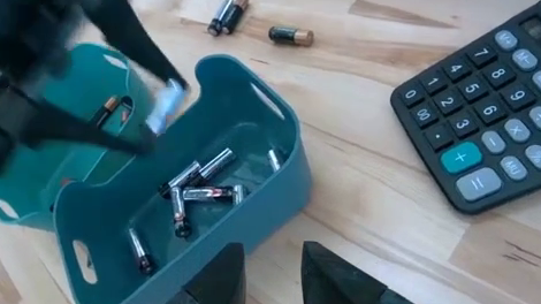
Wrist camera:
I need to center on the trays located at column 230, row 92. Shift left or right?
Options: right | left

left

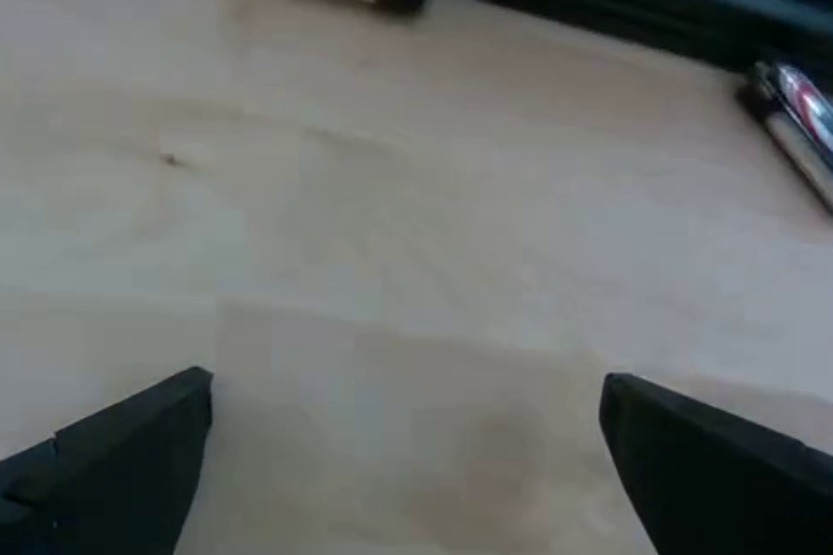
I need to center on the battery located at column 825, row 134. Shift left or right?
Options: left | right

right

